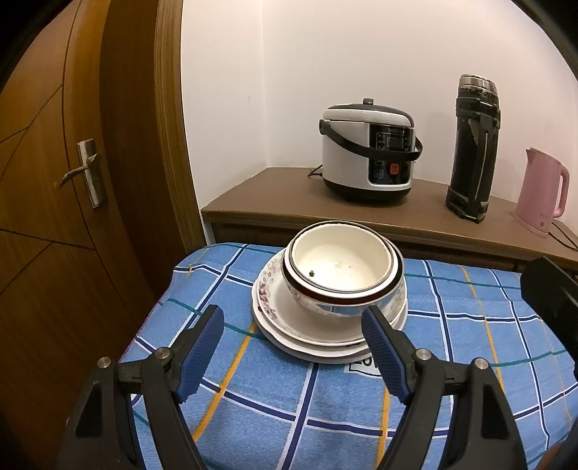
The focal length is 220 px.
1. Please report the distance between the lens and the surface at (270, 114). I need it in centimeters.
66.4 cm
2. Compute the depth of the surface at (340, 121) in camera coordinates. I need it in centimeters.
36.7 cm
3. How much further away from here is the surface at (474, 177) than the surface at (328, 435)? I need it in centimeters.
18.6 cm
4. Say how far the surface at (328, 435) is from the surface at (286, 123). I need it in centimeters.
79.3 cm
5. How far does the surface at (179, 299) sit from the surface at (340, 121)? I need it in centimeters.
41.3 cm
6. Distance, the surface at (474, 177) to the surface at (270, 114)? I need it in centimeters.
64.7 cm
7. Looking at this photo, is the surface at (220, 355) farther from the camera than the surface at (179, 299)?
no
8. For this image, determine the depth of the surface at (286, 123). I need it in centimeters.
67.1 cm
